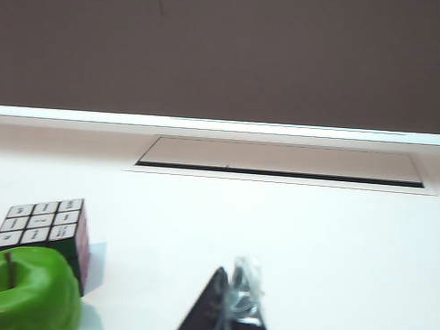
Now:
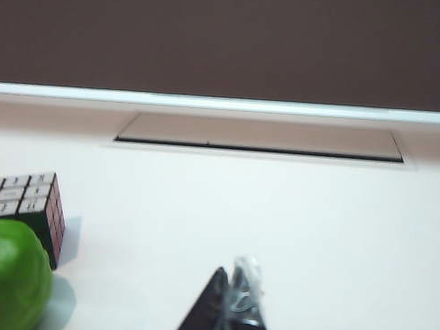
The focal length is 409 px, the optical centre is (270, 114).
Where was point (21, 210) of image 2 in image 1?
[51, 237]
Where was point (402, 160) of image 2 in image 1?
[423, 185]
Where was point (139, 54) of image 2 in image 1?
[160, 79]
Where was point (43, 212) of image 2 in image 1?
[73, 239]
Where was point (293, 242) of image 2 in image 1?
[316, 269]
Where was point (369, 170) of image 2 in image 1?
[390, 195]
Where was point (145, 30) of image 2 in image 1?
[167, 56]
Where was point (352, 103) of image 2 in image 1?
[371, 126]
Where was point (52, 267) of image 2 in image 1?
[80, 294]
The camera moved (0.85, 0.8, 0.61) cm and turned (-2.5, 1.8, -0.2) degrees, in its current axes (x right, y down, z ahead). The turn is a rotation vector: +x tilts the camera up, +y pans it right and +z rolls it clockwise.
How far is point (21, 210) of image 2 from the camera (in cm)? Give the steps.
Match in image 1: (51, 237)
Lens distortion: small
Corrected for the turn = (51, 237) rotated by (2.5, -1.8, 0.2) degrees = (37, 219)
Parallax in x = 37 - 21 = 16 px
Pixels from centre = 37 - 270 = -233 px
Depth = (focal length × move right - pixels from centre × move ahead) / parallax = (409 × 0.85 - (-233) × 0.61) / 16 = (347.65 - (-142.13)) / 16 = 489.78 / 16 = 30.6 cm
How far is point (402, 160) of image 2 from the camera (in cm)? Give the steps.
Match in image 1: (423, 185)
Lens distortion: small
Corrected for the turn = (423, 185) rotated by (2.5, -1.8, 0.2) degrees = (407, 167)
Parallax in y = 167 - 160 = 7 px, too small to triangulate
Depth ≈ 51.4 cm
